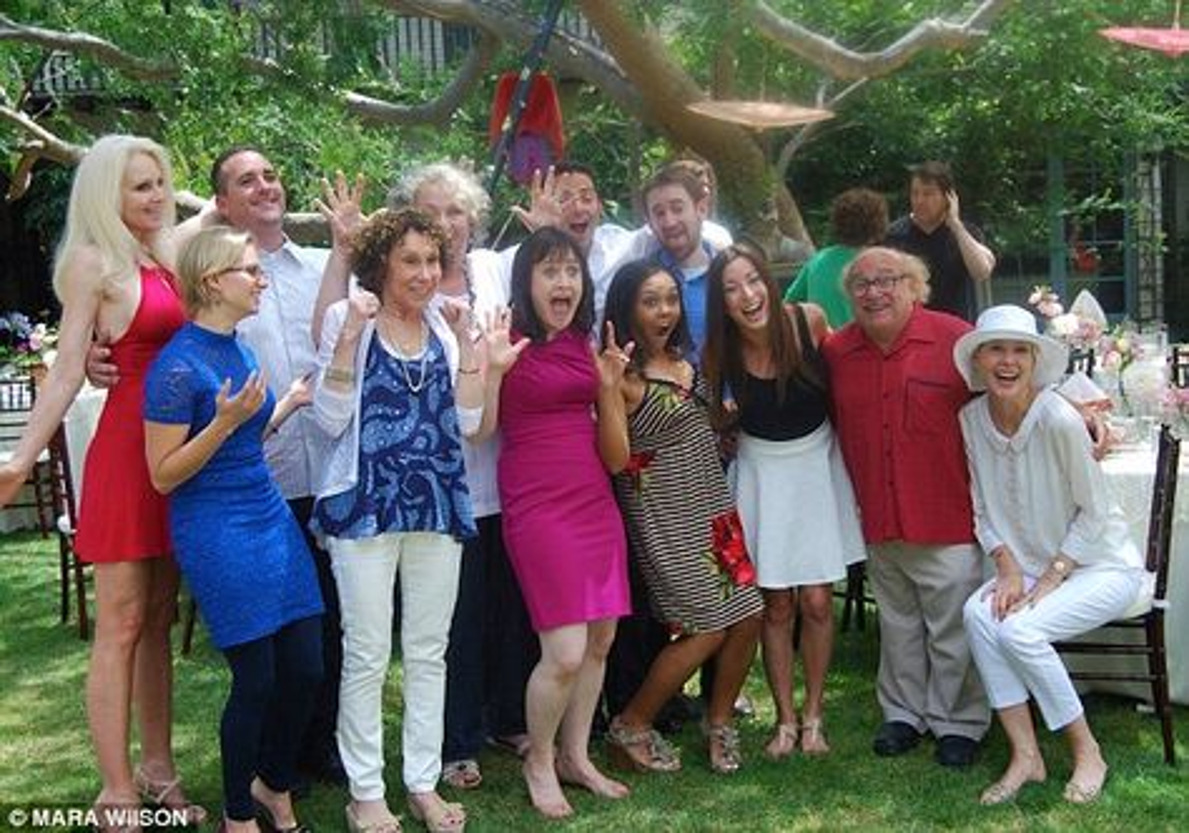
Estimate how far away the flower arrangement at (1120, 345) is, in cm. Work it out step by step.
Edge pixels: (1117, 323), (1117, 374)
Actual size ≈ 18.1 cm
Size in pixels = 374 - 323 = 51 px
Focal length ≈ 1380 px
Depth = focal length * actual size / size in pixels = 1380 * 18.1 / 51 = 489.8 cm
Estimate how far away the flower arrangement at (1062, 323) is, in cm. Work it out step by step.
Edge pixels: (1033, 288), (1107, 331)
Actual size ≈ 30.3 cm
Size in pixels = sqrt((1107 - 1033)^2 + (331 - 288)^2) = 86 px
Depth = focal length * actual size / size in pixels = 1380 * 30.3 / 86 = 486.2 cm
